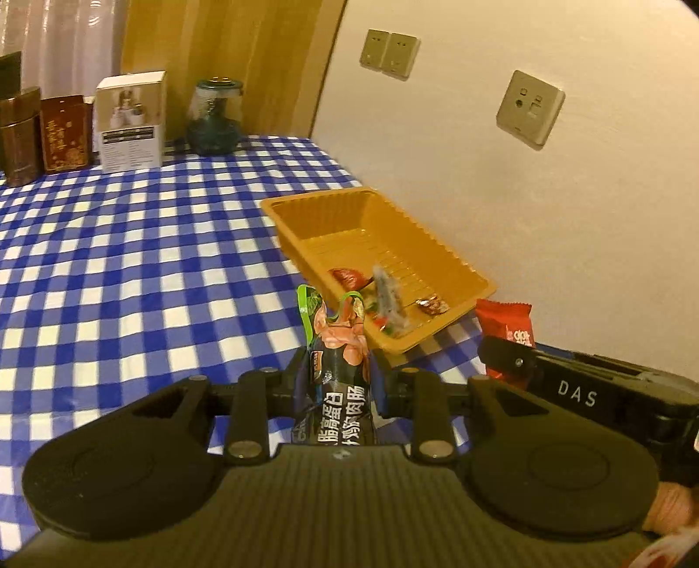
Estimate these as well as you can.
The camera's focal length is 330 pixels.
**Question:** Checking: how far is the white box at (131, 122) from my camera right now?
a: 99.7 centimetres b: 46.9 centimetres c: 212.1 centimetres
**Answer:** b

**Question:** Has the dark sausage snack packet at (337, 363) got more than 5.9 centimetres of space between it and the camera?
a: No b: Yes
**Answer:** b

**Question:** Depth ordering question: the orange plastic tray at (428, 238) in front of the point at (300, 74) relative to the camera?
a: Yes b: No
**Answer:** a

**Question:** The wall at (546, 219): less than 50 centimetres from camera?
a: Yes b: No
**Answer:** a

**Question:** Which is more close to camera, the point at (271, 129) or the point at (234, 107)?
a: the point at (271, 129) b: the point at (234, 107)
**Answer:** b

**Question:** Length of the straight line joining the white box at (131, 122) and the wall at (546, 219)?
a: 25.6 centimetres b: 70.0 centimetres c: 42.4 centimetres d: 115.7 centimetres
**Answer:** b

**Question:** Determine the distance from the dark sausage snack packet at (337, 363) to the orange plastic tray at (428, 238).
a: 21.4 centimetres b: 59.9 centimetres c: 35.8 centimetres d: 12.8 centimetres
**Answer:** c

**Question:** what is distance of the point at (165, 66) to the camera
a: 82.3 centimetres b: 52.6 centimetres c: 33.7 centimetres d: 128.6 centimetres
**Answer:** b

